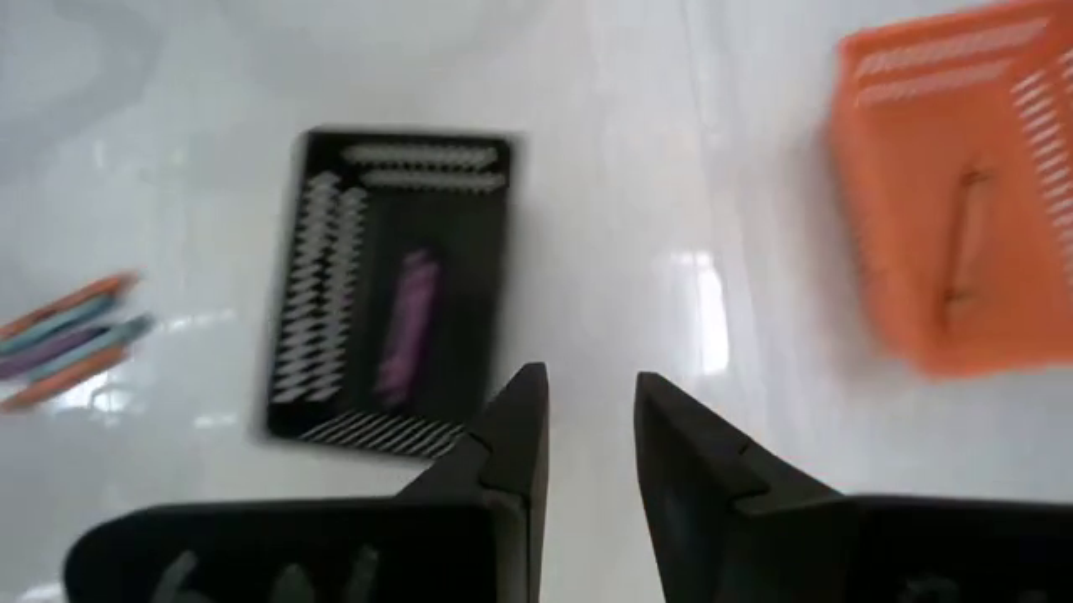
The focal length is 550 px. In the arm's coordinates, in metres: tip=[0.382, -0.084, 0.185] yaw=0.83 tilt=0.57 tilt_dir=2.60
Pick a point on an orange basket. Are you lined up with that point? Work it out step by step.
Orange basket: pixel (951, 116)
Going straight down, the gripper lands at: (603, 409)
Gap right in the image ≈ 0.183 m
Gap up in the image ≈ 0.147 m
Image right, in the arm's axes = (cos(yaw), sin(yaw)) = (cos(0.83), sin(0.83)) = (0.675, 0.738)
Image up, in the arm's axes = (-sin(yaw), cos(yaw)) = (-0.738, 0.675)
Move = gap right × image right + gap up × image up = 0.183 × (0.675, 0.738) + 0.147 × (-0.738, 0.675) = (0.015, 0.234) m
Goal = tip + move = (0.382, -0.084) + (0.015, 0.234) = (0.397, 0.150) m
Distance to move = √(0.015² + 0.234²) = 0.234 m
Lined up (within 0.02 m)? 0.234 ≥ 0.02, so no
